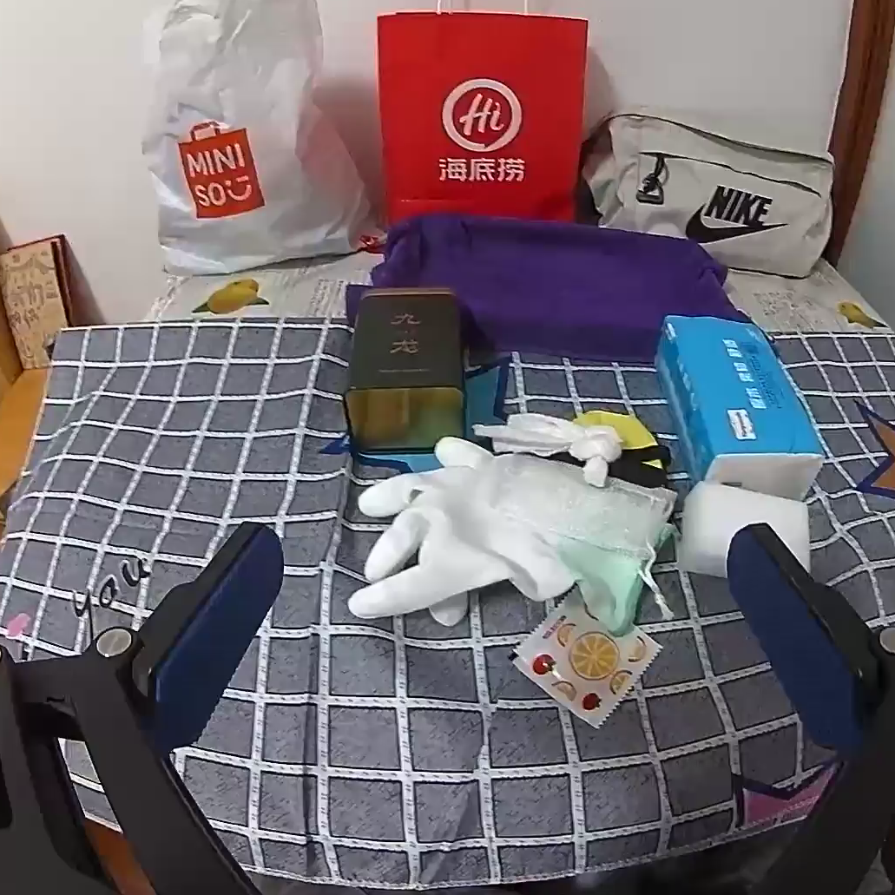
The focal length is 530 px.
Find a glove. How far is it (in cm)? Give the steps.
Pixel: (517, 517)
Edges: (389, 526), (655, 549)
Size in pixels = sqrt((655 - 389)**2 + (549 - 526)**2) = 267 px
Real size ~ 14.3 cm
Distance = focal length * real size / size in pixels = 530 * 14.3 / 267 = 28.4 cm
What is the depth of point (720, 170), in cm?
58.1
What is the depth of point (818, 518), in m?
0.33
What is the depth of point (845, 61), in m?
0.63
